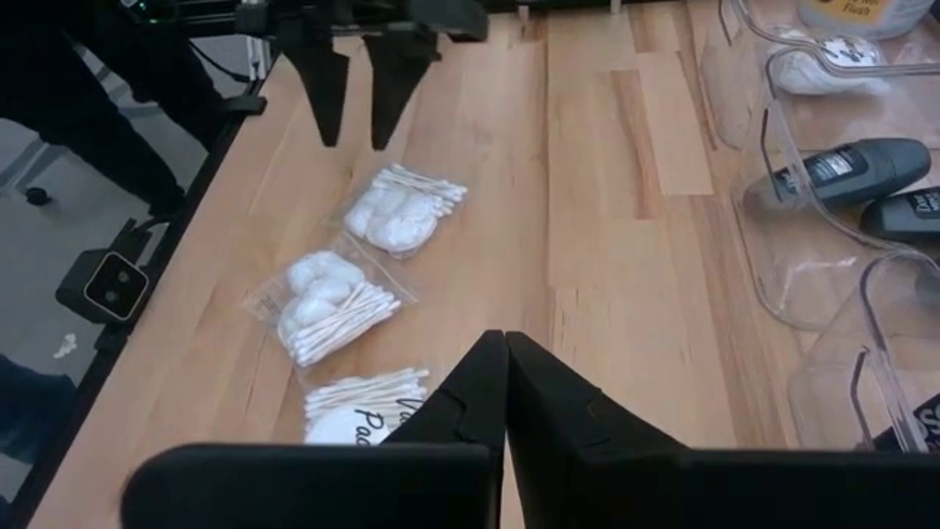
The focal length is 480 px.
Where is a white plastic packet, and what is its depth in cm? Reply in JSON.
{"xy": [338, 293], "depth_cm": 34.6}
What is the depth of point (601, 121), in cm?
45.2
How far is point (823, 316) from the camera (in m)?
0.318
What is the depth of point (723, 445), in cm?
28.1
